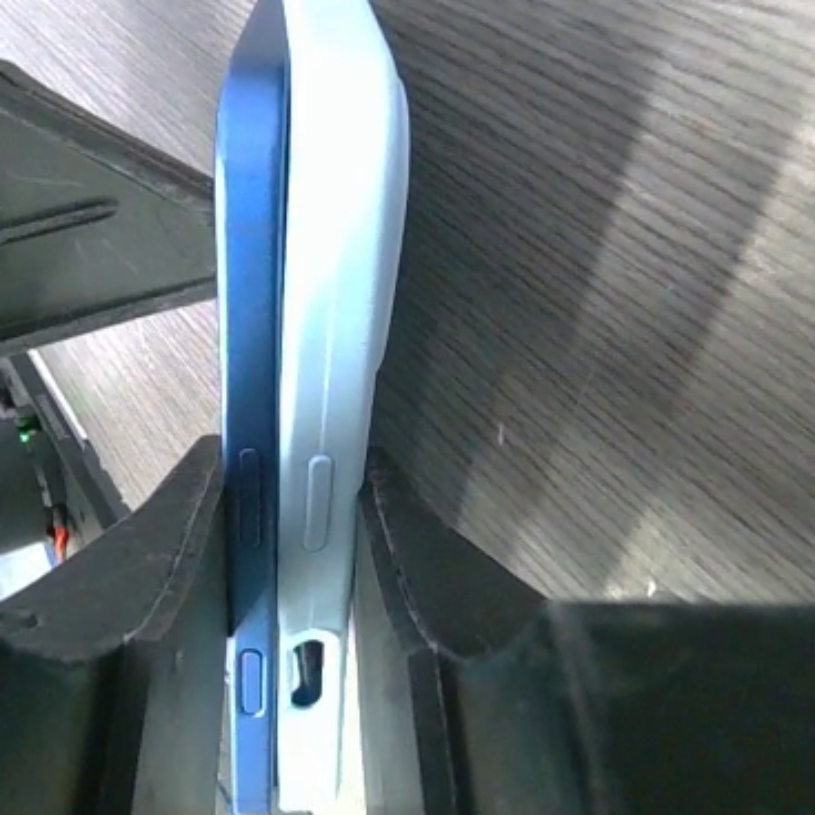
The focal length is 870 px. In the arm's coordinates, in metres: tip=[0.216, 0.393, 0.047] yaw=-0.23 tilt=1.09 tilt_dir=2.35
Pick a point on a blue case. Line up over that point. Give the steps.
Blue case: pixel (252, 121)
Where the gripper would land: (435, 421)
Error right in the image ≈ 0.023 m, after correcting for the viewing angle (in raw pixels, the point is left of the landing spot)
Error up in the image ≈ 0.060 m
Image right, in the arm's axes = (cos(yaw), sin(yaw)) = (cos(-0.23), sin(-0.23)) = (0.974, -0.228)
Image up, in the arm's axes = (-sin(yaw), cos(yaw)) = (0.228, 0.974)
Move = error right × image right + error up × image up = 0.023 × (0.974, -0.228) + 0.060 × (0.228, 0.974) = (0.036, 0.053) m
New position = tip + move = (0.216, 0.393) + (0.036, 0.053) = (0.252, 0.446) m
Distance to move = √(0.036² + 0.053²) = 0.064 m
Lined up before moving (within 0.02 m)? 0.064 ≥ 0.02, so no
